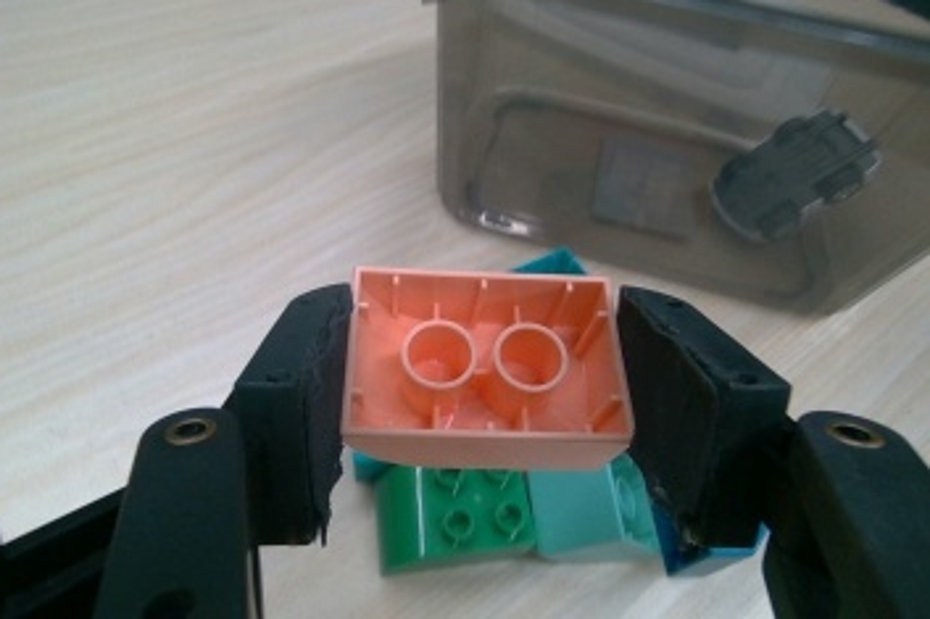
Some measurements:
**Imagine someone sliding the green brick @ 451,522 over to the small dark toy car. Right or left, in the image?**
right

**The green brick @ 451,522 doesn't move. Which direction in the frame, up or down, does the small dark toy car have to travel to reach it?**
down

